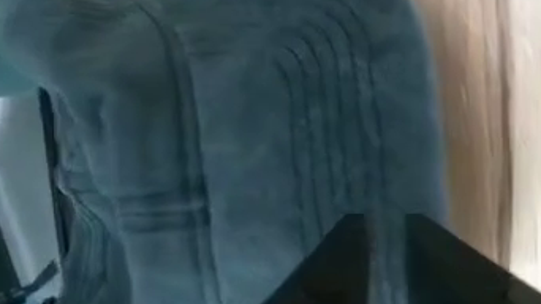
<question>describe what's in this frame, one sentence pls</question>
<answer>A blue-grey piece of fabric with stitched seams lies on a light wood-grain surface, with dark gripper fingers at the bottom edge.</answer>
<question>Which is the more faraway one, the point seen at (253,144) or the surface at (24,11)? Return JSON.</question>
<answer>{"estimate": "surface at (24,11)"}</answer>
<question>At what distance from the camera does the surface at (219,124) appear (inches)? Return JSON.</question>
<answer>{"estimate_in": 5.7}</answer>
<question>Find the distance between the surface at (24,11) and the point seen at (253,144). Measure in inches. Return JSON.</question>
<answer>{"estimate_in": 3.5}</answer>
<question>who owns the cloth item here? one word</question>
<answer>Unknown</answer>
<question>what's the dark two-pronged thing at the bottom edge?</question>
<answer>The gripper's fingers</answer>
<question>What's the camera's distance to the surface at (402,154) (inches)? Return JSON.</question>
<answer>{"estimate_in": 5.0}</answer>
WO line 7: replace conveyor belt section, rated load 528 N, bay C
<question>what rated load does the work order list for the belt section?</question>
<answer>The work order lists a rated load of 528 N.</answer>
